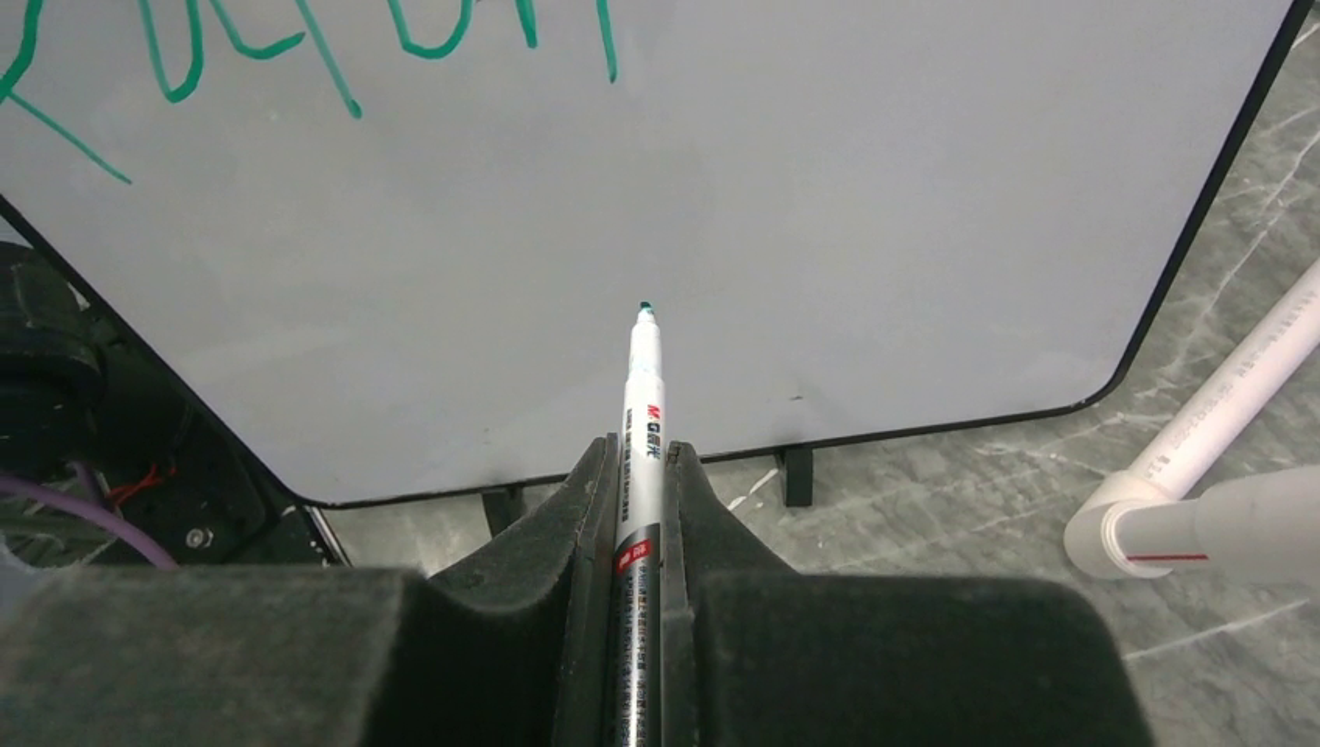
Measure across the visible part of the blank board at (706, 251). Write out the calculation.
Physical size ≈ 41.3 cm
Opposite edges: (56, 251), (1176, 251)
Size in the image = 1176 − 56 = 1120 px
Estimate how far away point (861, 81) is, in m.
0.209
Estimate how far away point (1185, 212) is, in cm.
25.2
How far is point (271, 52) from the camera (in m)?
0.193
